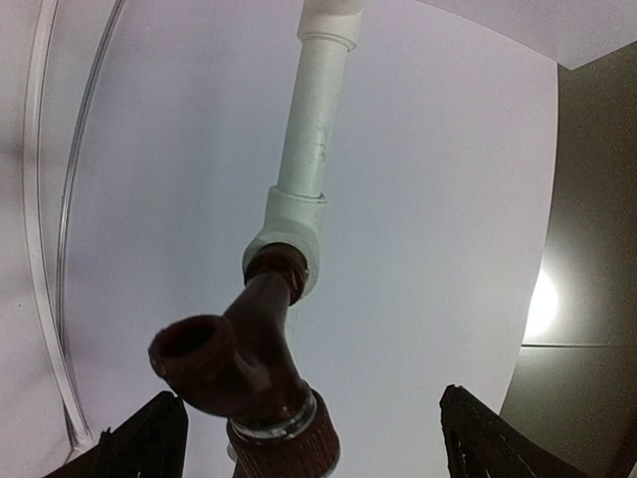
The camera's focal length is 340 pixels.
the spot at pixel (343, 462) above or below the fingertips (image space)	Below
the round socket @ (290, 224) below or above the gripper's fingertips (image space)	Above
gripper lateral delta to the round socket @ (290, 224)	Left 13 mm
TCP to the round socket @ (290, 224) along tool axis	96 mm
